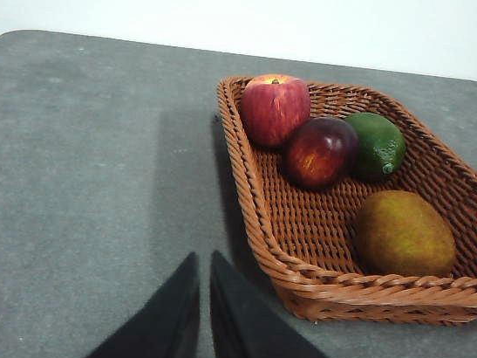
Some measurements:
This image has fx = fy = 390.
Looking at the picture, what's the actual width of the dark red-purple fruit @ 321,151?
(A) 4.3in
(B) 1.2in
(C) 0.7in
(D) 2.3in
(D)
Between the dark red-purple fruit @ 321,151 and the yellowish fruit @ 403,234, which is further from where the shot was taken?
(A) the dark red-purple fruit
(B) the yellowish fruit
(A)
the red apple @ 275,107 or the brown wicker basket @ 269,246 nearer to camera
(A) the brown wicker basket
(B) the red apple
(A)
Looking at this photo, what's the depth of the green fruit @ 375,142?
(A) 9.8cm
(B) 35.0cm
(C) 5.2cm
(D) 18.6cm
(B)
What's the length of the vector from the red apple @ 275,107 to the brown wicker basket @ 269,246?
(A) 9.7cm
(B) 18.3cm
(B)
